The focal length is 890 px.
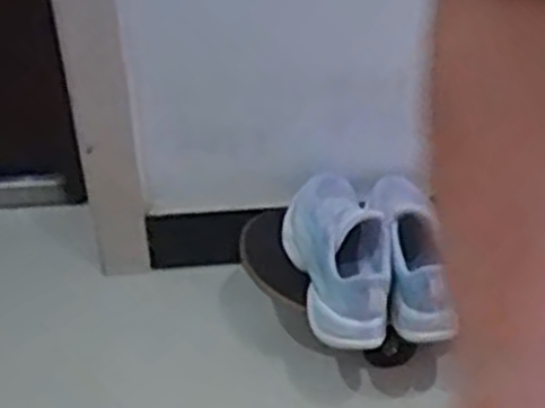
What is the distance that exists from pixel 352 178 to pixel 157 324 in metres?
0.312

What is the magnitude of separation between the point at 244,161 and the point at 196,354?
24.9cm

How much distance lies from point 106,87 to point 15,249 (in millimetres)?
374

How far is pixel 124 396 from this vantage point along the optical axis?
3.571ft

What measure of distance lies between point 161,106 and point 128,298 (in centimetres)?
27.9

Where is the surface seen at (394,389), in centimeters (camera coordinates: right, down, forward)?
(14.9, 22.7, 107.4)

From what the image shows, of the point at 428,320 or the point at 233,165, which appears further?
the point at 233,165

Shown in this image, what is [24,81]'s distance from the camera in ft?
4.957

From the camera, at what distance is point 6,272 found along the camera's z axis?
1304mm

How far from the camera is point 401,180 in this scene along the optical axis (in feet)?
3.645

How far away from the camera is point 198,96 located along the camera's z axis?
104.1 centimetres

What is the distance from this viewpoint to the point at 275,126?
3.594 feet

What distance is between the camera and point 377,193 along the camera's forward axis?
44.57 inches

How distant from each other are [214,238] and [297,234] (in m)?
0.158

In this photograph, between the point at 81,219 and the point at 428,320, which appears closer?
the point at 428,320

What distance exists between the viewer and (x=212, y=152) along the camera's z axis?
3.630 feet

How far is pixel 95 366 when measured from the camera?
111.2 cm

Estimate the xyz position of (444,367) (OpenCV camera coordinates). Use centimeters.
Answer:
(21.1, 20.2, 107.8)

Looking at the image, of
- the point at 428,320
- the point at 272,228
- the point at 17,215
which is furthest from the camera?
the point at 17,215

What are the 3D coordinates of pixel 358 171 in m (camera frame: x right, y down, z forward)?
(0.109, -0.040, 1.133)

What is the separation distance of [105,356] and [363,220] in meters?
0.372

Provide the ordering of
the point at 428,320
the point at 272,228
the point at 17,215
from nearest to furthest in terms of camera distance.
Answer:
the point at 428,320, the point at 272,228, the point at 17,215
